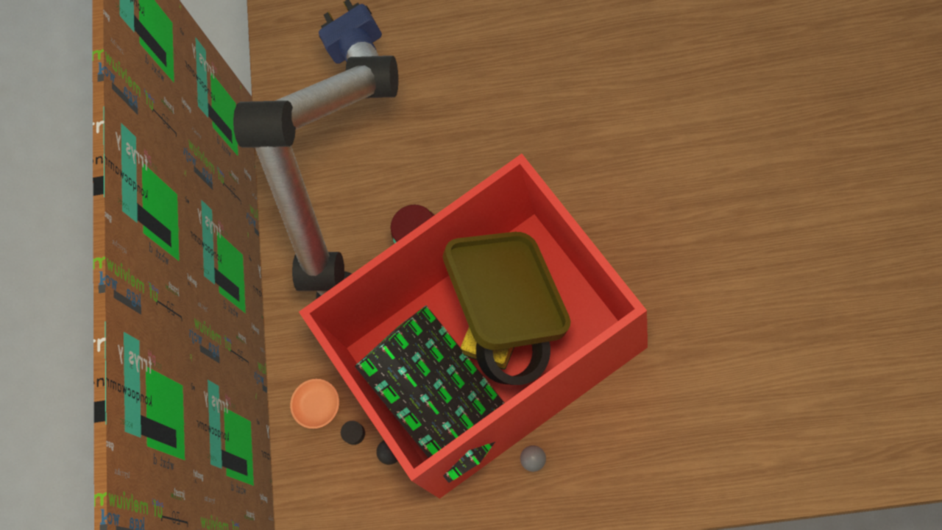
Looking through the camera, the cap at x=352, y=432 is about six feet away.
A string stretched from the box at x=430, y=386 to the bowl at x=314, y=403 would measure one foot.
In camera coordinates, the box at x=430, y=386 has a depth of five feet.
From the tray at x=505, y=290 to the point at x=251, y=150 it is four feet.
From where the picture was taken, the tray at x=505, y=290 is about six feet away.
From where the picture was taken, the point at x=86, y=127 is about ten feet away.
